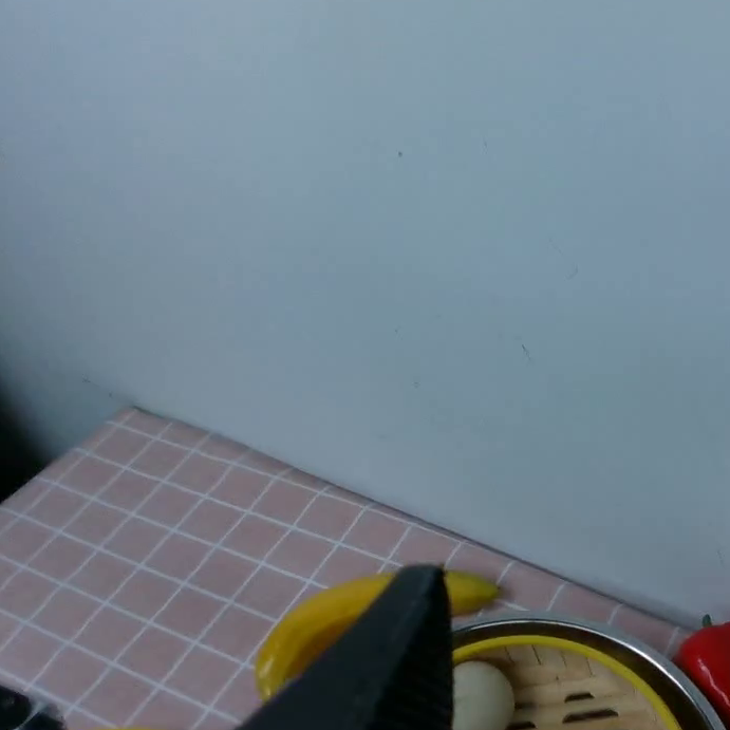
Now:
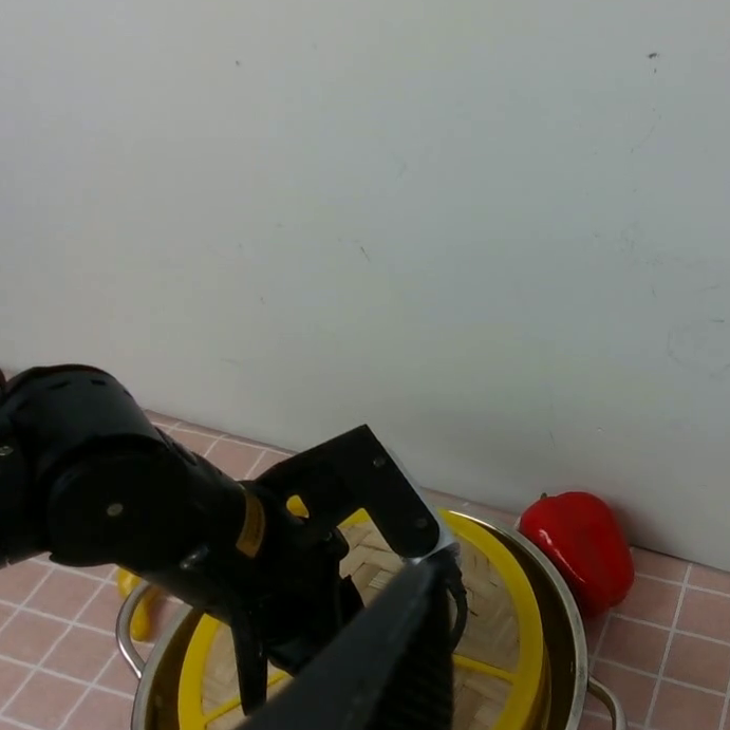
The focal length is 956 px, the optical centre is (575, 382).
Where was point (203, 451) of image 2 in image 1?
[349, 524]
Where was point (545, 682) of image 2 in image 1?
out of view
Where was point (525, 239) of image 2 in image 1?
[705, 358]
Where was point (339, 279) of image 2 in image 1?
[492, 373]
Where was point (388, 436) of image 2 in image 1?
[537, 529]
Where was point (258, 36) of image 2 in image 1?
[415, 128]
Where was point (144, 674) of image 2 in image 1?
out of view
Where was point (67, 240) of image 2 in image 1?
[217, 305]
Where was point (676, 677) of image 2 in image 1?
out of view
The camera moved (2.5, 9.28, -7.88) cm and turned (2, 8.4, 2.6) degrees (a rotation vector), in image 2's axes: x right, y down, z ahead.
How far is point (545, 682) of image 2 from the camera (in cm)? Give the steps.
In image 1: out of view, so can't triangulate
Depth ≈ 59.2 cm
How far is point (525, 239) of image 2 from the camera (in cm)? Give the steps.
In image 1: (705, 358)
Lens distortion: small
Corrected for the turn = (705, 358) rotated by (-2, -8.4, -2.6) degrees = (564, 389)
Shift in y = 389 − 239 = 150 px
Pixels from centre = 389 − 382 = 7 px
Depth = (focal length × move down − pixels from centre × move ahead) ÷ shift = (956 × 9.28 − 7 × (-7.88)) ÷ 150 = (8871.68 − (-55.16)) ÷ 150 = 8926.84 ÷ 150 = 59.5 cm
